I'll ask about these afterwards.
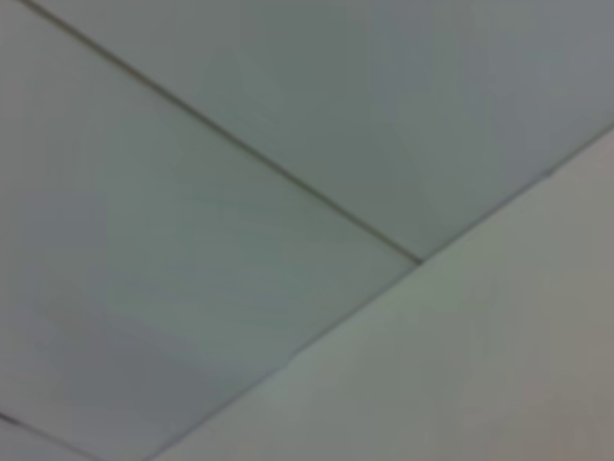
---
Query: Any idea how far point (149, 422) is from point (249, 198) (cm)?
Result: 24.8 centimeters.
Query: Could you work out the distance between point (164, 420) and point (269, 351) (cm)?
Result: 12.7 centimeters.
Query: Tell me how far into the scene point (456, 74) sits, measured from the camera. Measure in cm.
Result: 37.7 centimeters.
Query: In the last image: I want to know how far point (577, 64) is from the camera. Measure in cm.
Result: 37.0 centimeters.
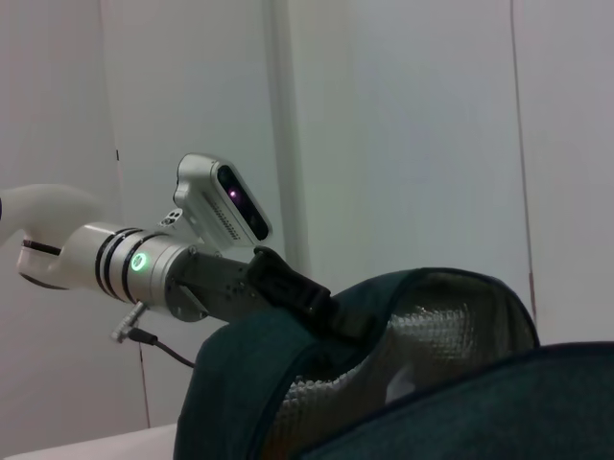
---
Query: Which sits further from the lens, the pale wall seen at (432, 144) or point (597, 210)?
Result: The pale wall seen at (432, 144).
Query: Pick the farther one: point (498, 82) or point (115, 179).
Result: Point (115, 179).
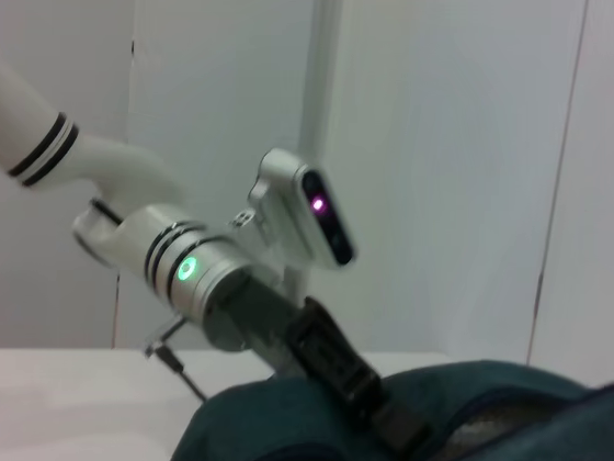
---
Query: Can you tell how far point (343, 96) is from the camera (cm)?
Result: 122.9 centimeters.
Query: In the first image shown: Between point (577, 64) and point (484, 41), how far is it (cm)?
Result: 4.3 centimeters.
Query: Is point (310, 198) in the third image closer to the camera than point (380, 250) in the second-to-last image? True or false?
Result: True.
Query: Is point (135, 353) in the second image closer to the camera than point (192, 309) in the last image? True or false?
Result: False.
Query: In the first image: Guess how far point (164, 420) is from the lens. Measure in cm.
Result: 60.7 centimeters.
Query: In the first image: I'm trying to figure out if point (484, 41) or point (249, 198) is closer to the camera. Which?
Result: Point (484, 41).
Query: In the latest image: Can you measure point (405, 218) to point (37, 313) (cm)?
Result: 97.4 centimeters.
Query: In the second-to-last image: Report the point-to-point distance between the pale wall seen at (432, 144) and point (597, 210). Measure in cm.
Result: 26.4 centimeters.
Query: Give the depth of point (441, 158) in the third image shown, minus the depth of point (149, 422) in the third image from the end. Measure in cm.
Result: 27.3 centimeters.
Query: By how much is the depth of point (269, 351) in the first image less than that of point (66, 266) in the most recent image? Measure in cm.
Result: 99.5 centimeters.
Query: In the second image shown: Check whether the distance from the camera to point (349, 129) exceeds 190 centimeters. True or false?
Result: False.
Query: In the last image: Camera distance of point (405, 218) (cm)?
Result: 97.5 centimeters.
